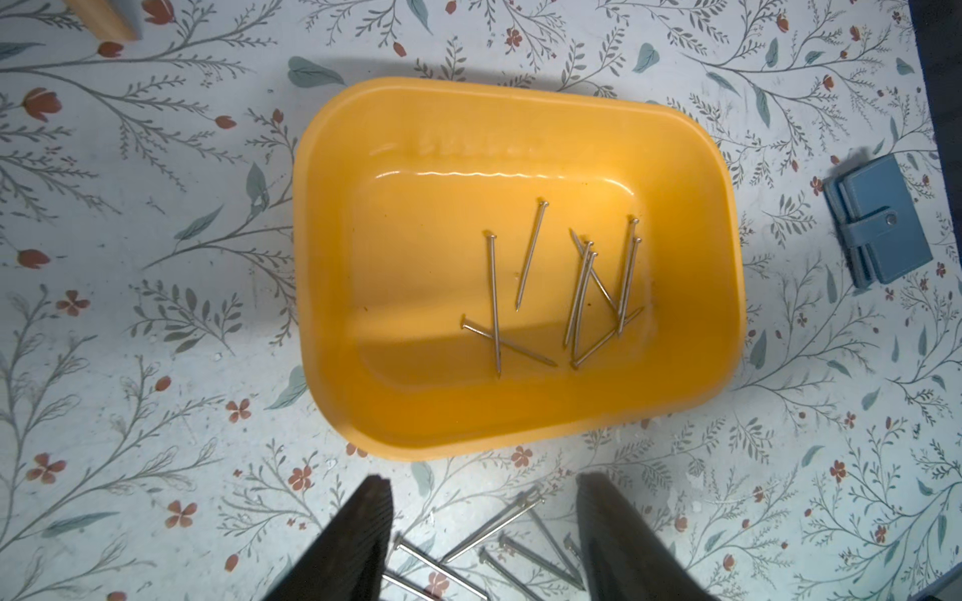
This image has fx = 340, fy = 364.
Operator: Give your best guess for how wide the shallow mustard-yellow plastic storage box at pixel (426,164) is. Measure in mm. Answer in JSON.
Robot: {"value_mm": 162}
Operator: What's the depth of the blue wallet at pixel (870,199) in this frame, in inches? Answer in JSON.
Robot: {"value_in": 12.4}
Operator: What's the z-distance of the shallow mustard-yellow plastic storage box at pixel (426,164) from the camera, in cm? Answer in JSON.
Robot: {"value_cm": 21.5}
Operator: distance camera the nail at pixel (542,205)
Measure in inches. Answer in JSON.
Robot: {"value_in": 9.4}
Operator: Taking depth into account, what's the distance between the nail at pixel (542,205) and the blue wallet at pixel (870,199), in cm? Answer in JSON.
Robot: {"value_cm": 33.0}
